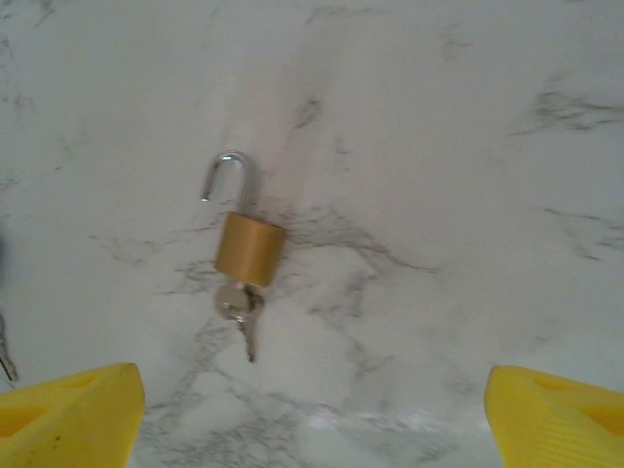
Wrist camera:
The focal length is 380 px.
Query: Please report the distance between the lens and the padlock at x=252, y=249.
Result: I'd estimate 14.8 centimetres.
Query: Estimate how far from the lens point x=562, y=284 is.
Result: Maybe 13.2 centimetres.
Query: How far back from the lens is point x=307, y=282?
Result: About 15.5 centimetres from the camera.
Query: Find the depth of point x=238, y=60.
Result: I'd estimate 15.7 centimetres.
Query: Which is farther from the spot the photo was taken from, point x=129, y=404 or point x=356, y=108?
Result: Point x=356, y=108, it's more distant.
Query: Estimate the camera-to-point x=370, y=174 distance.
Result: About 14.6 centimetres.
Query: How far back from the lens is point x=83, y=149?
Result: I'd estimate 17.9 centimetres.
